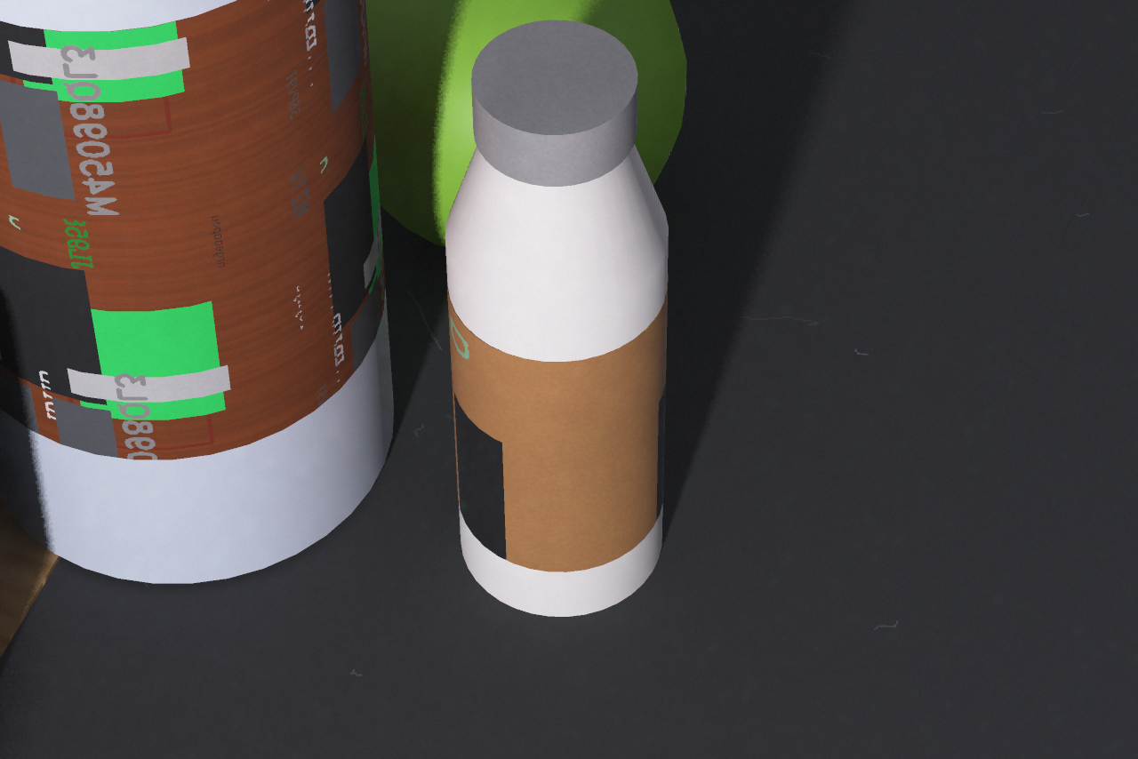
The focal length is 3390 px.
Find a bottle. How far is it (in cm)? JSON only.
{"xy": [557, 325], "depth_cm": 62.9}
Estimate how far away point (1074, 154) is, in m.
0.783
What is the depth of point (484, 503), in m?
0.678
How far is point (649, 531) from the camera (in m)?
0.691
